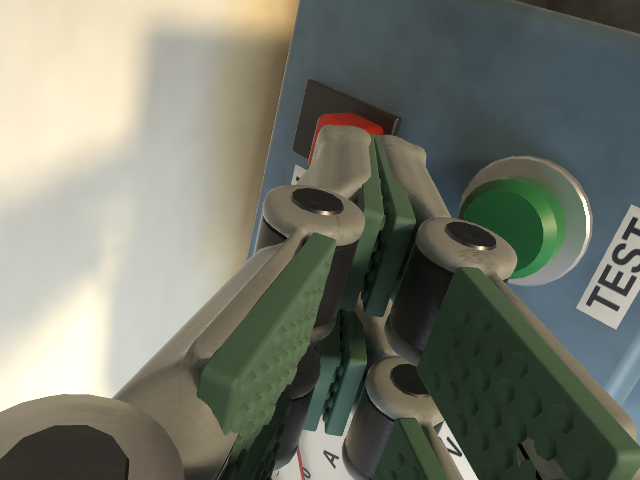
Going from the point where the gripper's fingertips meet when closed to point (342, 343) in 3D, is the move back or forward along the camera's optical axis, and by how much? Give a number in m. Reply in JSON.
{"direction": "back", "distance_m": 0.018}

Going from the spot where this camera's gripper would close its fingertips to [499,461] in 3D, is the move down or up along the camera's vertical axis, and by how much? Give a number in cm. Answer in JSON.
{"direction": "down", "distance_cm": 2.3}

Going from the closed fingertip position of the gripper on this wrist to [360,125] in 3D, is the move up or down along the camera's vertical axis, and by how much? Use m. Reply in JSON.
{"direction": "up", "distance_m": 0.032}

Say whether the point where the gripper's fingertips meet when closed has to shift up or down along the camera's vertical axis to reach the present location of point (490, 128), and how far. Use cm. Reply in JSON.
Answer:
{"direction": "up", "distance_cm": 3.0}

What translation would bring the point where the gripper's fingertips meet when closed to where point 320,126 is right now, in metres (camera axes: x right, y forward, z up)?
(-0.006, 0.013, 0.032)

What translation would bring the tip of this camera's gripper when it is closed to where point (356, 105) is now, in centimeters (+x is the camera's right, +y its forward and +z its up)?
(0.3, 2.0, 3.9)

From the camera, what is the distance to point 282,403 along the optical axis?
0.091m

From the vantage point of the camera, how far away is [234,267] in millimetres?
350

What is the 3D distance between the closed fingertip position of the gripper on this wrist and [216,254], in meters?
0.213

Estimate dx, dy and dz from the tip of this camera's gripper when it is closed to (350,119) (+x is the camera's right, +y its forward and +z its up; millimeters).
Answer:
(1, 14, 34)

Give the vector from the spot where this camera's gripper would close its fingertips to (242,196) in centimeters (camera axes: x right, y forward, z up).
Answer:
(-5.1, 19.5, 2.9)

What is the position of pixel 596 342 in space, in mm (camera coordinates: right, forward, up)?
(61, 125, -23)

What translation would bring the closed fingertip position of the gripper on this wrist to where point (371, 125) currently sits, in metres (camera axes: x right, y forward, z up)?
(0.007, 0.014, 0.033)

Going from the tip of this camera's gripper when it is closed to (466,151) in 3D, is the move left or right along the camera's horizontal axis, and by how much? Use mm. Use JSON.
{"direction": "right", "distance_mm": 29}

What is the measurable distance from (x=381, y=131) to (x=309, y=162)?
20 mm

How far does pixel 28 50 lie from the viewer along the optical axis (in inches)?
7.88

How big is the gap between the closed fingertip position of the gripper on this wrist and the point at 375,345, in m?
0.024

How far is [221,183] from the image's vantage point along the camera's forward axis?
30.6 cm
